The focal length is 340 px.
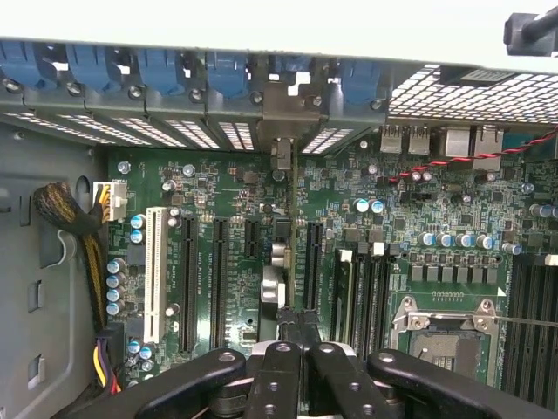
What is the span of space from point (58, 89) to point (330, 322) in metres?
0.198

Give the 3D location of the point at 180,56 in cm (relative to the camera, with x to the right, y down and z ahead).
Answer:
(-3.0, -4.9, 10.6)

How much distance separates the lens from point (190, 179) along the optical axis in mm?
224

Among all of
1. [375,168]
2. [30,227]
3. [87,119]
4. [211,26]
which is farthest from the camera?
[375,168]

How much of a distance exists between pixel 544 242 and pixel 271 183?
0.193m

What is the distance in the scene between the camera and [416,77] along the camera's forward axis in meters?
0.130

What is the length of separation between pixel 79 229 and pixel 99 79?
8.7cm

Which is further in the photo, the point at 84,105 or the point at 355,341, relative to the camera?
the point at 355,341

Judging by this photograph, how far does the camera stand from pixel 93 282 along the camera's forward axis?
214mm

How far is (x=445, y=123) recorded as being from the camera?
0.645ft

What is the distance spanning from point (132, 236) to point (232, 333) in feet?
0.301

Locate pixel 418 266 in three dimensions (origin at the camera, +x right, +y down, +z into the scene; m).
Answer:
(0.094, 0.035, 0.227)

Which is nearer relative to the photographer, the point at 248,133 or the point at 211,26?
the point at 211,26

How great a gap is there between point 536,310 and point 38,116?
309mm

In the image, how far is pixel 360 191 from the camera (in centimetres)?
22.9

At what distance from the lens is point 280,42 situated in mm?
74

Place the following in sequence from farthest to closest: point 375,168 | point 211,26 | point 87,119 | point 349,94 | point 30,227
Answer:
point 375,168 > point 30,227 > point 87,119 > point 349,94 > point 211,26

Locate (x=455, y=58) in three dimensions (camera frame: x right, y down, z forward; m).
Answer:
(0.040, -0.035, 0.076)

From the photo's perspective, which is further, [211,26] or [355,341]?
[355,341]

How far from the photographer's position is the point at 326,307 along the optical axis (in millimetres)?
232

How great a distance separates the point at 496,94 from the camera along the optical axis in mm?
145

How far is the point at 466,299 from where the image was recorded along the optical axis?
0.235 metres
